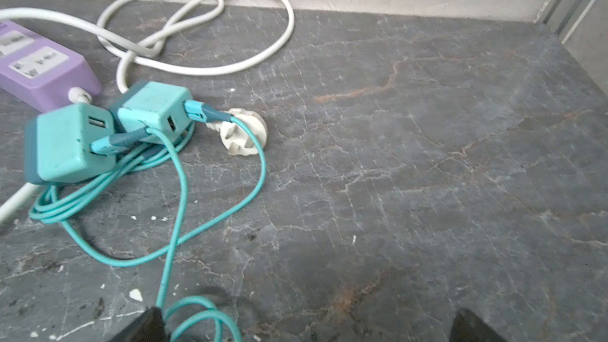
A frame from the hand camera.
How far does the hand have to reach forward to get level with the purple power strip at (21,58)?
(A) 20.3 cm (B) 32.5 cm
(A)
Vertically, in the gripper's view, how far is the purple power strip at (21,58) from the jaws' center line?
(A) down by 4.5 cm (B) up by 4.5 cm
(B)
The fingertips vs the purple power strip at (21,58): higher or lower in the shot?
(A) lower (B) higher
(A)
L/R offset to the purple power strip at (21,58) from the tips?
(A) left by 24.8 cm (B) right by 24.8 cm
(A)
